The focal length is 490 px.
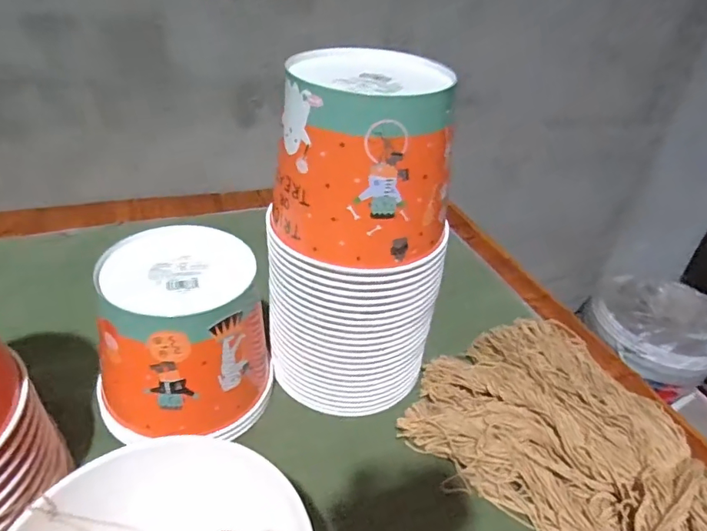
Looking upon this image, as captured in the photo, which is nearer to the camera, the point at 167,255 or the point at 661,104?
the point at 167,255

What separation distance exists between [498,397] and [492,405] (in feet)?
0.03

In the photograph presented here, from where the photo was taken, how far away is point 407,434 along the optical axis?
0.47 meters

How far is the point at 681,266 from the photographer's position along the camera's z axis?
4.695 ft

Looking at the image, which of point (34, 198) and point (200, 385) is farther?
point (34, 198)

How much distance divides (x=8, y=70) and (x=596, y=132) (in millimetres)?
1149

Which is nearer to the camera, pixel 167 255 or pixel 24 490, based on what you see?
pixel 24 490

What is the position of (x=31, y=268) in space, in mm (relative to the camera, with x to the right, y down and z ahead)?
(-422, 5, 645)

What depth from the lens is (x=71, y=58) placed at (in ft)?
2.30

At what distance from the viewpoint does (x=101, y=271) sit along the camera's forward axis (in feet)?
1.36

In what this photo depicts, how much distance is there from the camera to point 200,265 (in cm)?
44.4

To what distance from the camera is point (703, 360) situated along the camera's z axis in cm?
119.4

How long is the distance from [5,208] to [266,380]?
537 millimetres

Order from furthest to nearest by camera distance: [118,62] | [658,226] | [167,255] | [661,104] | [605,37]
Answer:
[658,226] → [661,104] → [605,37] → [118,62] → [167,255]

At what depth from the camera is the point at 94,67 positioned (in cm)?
71.6

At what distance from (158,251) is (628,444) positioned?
17.38 inches

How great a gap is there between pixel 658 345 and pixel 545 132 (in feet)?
1.84

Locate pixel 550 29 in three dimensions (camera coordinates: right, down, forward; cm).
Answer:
(39.3, -46.9, 98.0)

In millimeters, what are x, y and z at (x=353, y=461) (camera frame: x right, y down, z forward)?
(-1, 405, 1020)

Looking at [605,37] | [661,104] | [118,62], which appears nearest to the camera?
[118,62]

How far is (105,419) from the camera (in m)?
0.46

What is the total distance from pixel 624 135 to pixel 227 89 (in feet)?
3.05

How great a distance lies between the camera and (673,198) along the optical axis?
50.86 inches
